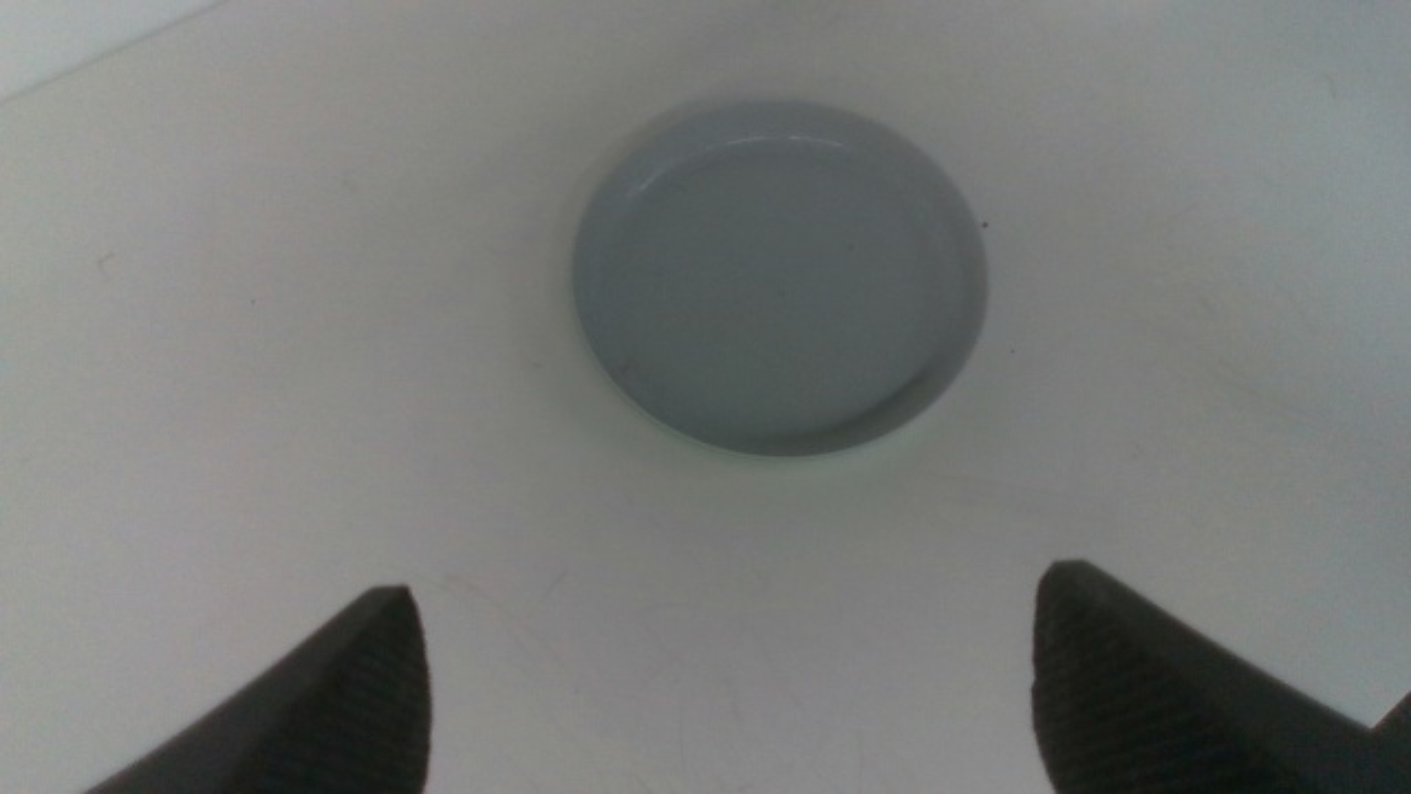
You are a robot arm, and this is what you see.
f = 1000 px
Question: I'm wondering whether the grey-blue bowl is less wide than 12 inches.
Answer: Yes.

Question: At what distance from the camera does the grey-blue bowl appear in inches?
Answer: About 18.9 inches.

